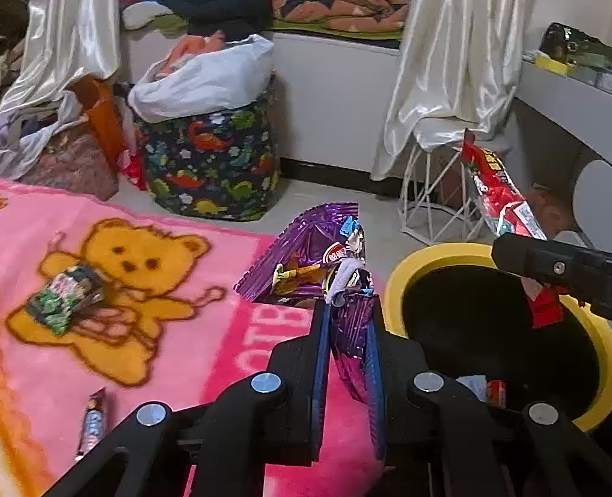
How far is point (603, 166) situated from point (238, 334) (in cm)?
80.6

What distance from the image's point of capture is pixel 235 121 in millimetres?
1084

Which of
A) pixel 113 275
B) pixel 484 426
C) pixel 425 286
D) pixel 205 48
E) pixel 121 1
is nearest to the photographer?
pixel 484 426

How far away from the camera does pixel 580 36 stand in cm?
91.6

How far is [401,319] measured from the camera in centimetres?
31.7

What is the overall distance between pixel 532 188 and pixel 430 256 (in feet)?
3.692

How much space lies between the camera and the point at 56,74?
120.6cm

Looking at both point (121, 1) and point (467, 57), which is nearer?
point (467, 57)

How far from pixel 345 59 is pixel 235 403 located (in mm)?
1451

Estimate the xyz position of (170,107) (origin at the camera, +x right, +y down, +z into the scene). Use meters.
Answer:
(-0.417, -0.414, 1.007)

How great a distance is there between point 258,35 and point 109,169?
2.733ft

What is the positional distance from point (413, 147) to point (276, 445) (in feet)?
4.413

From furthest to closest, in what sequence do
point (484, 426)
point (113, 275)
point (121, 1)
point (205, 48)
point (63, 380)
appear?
point (121, 1) > point (205, 48) > point (113, 275) > point (63, 380) > point (484, 426)

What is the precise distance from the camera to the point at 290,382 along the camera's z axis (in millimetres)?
85

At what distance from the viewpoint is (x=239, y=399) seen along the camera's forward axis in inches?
3.03

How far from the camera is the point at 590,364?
0.301 m

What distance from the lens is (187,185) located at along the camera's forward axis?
122.4 cm

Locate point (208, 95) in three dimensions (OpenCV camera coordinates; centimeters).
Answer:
(-29.7, -44.7, 101.1)

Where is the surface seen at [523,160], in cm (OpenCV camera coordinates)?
(89.7, -35.7, 131.4)

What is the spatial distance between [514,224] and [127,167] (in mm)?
1652

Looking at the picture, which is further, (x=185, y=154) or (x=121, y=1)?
(x=121, y=1)

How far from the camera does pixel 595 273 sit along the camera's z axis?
101 millimetres

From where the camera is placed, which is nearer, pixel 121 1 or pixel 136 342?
pixel 136 342
